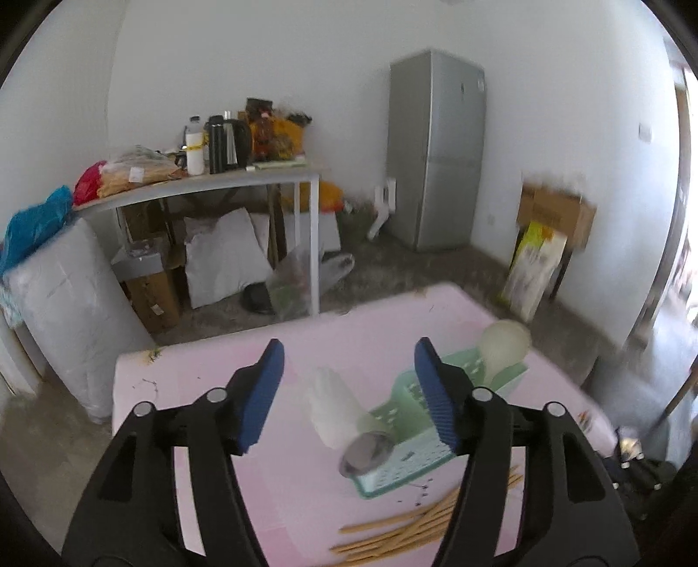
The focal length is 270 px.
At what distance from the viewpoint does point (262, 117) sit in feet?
3.792

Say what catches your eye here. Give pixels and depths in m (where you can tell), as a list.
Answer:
- basket (410,419)
- white spoon (336,406): 0.166 m

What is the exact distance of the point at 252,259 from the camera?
146.8cm

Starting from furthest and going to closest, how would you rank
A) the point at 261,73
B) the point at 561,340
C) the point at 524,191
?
1. the point at 261,73
2. the point at 524,191
3. the point at 561,340

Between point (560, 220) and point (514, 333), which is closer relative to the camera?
point (514, 333)

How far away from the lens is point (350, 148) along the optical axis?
6.777ft

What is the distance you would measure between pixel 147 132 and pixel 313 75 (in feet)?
4.578

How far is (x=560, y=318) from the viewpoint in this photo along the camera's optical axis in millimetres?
1303

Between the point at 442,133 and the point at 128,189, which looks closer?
the point at 128,189

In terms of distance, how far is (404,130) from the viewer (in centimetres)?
187.0

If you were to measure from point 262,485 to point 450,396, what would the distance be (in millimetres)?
279

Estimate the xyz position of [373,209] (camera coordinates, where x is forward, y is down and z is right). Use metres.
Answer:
(2.238, -0.587, 0.191)

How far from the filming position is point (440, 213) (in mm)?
1972

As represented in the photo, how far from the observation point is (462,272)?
1817mm

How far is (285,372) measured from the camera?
1.281ft

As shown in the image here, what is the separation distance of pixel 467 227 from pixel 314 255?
1626 millimetres

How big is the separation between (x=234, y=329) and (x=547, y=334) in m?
1.660

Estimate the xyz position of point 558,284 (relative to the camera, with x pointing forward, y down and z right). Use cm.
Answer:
(141.0, 4.5, 140.0)
